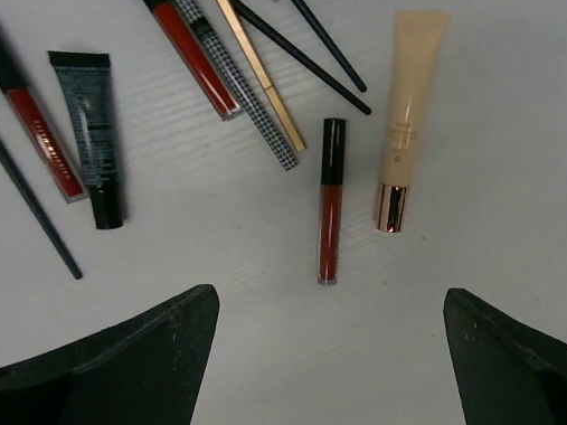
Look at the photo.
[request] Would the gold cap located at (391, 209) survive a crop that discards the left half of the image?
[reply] yes
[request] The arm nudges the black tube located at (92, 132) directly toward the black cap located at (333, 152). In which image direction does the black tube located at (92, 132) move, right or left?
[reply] right
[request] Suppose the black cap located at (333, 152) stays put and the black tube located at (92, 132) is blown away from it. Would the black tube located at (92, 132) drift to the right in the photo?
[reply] no
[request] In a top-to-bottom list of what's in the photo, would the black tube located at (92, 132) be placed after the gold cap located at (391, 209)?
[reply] no
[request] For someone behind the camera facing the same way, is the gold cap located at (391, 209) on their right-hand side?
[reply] yes
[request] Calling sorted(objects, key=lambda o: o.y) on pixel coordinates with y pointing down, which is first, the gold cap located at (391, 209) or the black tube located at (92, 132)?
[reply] the black tube
